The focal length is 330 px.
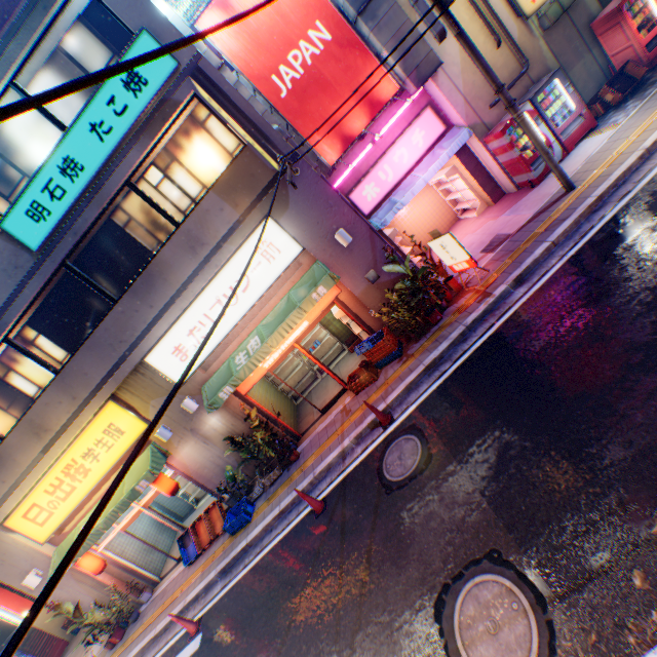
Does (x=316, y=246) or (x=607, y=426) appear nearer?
(x=607, y=426)

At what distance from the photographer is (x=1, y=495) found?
9.94 m

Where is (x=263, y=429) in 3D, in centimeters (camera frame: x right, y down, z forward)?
(-204, 316, 1027)

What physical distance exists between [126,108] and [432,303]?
9.21m

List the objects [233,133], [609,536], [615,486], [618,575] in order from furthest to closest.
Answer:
1. [233,133]
2. [615,486]
3. [609,536]
4. [618,575]

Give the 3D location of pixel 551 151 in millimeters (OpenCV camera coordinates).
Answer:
(6723, -5332, 9891)

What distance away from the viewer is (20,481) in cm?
989

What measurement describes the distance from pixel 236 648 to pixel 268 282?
8.36 m

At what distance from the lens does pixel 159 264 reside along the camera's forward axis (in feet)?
28.6

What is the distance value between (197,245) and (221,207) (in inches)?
46.2

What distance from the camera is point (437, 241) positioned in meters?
8.68

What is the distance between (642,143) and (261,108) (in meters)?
9.45

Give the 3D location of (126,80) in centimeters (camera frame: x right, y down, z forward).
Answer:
(-462, -567, 752)

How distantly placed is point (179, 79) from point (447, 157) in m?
7.74

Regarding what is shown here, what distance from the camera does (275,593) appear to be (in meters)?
7.13

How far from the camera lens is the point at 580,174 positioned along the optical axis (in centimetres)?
873

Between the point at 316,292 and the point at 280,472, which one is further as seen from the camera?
the point at 280,472

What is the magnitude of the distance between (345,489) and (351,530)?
109cm

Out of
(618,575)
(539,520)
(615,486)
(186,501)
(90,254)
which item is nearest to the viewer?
(618,575)

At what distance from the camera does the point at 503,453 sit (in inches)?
208

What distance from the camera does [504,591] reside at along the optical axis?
4.04 m

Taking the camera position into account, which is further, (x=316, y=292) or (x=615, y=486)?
(x=316, y=292)

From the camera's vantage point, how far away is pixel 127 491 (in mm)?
9648
